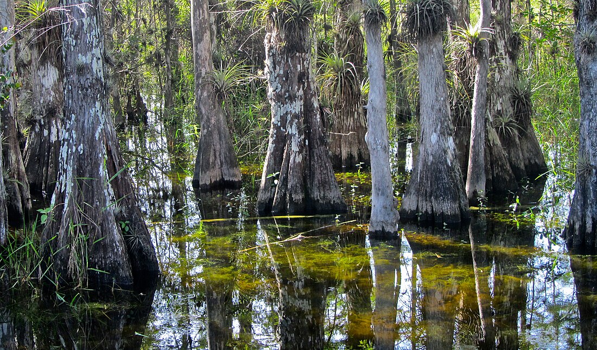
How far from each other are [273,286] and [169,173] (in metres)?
7.65

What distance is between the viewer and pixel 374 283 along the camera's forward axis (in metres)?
7.85

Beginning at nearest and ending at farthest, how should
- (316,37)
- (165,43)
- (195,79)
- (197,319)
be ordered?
1. (197,319)
2. (195,79)
3. (316,37)
4. (165,43)

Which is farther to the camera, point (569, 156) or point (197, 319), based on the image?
point (569, 156)

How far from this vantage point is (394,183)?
508 inches

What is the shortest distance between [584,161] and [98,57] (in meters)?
6.79

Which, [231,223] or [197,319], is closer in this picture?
[197,319]

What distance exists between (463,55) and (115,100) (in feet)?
41.0

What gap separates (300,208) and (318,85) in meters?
5.46

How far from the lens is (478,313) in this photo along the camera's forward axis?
684 centimetres

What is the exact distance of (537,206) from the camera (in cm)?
1094

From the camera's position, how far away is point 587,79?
8.48 meters

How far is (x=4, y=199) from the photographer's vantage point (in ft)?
27.3

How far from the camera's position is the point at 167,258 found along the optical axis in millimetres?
8883

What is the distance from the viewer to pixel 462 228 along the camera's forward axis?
9.92 metres

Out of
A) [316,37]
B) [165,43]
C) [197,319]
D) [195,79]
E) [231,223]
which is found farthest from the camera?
[165,43]

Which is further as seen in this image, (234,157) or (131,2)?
(131,2)

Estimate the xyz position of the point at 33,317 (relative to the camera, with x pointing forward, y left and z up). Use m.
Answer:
(6.93, 3.04, -1.63)

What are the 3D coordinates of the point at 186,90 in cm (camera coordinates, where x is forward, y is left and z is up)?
(2216, 412, 310)

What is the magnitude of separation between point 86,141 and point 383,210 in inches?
178

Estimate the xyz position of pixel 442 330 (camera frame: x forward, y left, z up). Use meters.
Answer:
(6.46, -1.54, -1.66)

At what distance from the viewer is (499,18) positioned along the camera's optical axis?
38.2ft

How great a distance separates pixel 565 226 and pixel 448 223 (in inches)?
70.2
